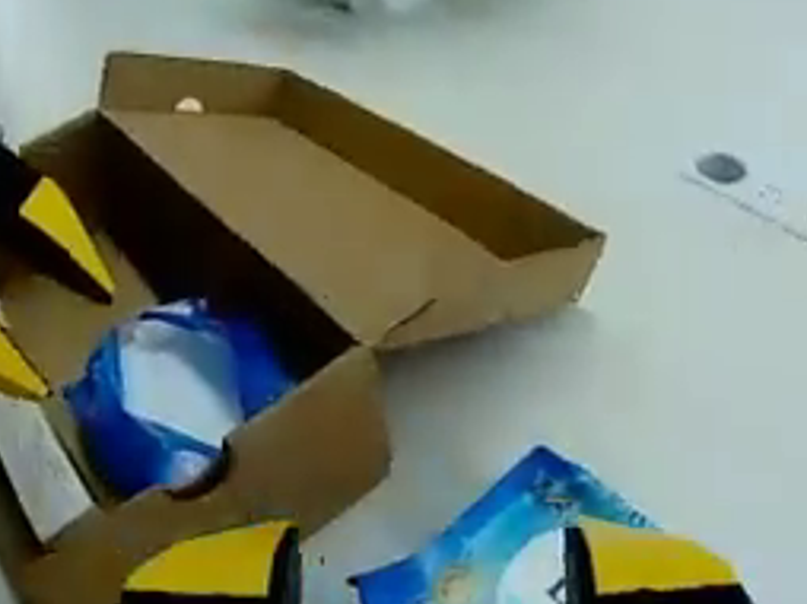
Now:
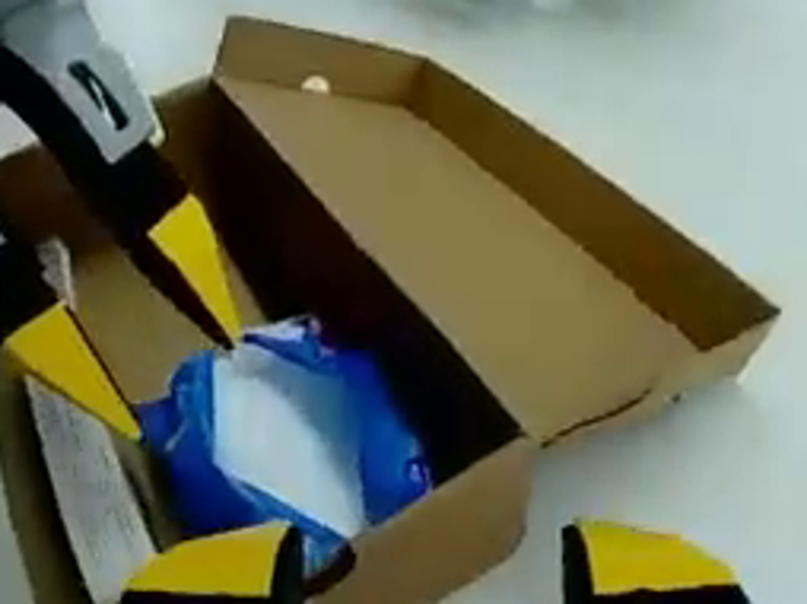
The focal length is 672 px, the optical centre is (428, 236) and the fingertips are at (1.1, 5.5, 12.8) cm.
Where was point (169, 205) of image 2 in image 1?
[27, 190]
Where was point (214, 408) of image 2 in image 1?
[123, 377]
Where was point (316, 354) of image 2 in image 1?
[204, 324]
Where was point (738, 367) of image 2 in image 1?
[576, 292]
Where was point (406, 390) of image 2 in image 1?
[286, 347]
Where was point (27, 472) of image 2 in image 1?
out of view
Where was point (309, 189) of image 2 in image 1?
[189, 193]
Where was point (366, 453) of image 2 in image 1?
[246, 391]
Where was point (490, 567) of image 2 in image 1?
[376, 486]
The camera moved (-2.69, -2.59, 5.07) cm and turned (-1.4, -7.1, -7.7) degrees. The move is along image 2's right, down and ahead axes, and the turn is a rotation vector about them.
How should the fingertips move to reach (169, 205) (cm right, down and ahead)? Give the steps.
Same point in image 1: (27, 190)
Lens distortion: too large to triangulate
Depth by eye ≈ 19.4 cm
Right of the camera ≈ -7.9 cm
Down from the camera ≈ -1.0 cm
Offset = (right, down, depth) - fingertips = (-7.9, -1.0, 19.4) - (1.1, 5.5, 12.8) = (-9.0, -6.5, 6.6) cm
Between the fingers? no
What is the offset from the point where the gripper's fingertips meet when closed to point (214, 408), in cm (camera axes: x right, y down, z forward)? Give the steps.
Same point in image 1: (123, 377)
Lens distortion: noticeable, but triangulation still works here
Without the rotation = (123, 377) rotated by (1.4, 7.1, 7.7) degrees = (205, 319)
Shift in y = 319 - 408 = -89 px
Pixels from centre = 319 - 236 = 83 px
Depth = (focal length × move down - pixels from centre × move ahead) / shift = (672 × (-2.59) - 83 × 5.07) / (-89) = (-1740.48 - 420.81) / (-89) = -2161.29 / (-89) = 24.3 cm
Right of the camera ≈ -8.2 cm
Down from the camera ≈ 6.6 cm
Offset = (right, down, depth) - fingertips = (-8.2, 6.6, 24.3) - (1.1, 5.5, 12.8) = (-9.3, 1.1, 11.5) cm
Between the fingers? no
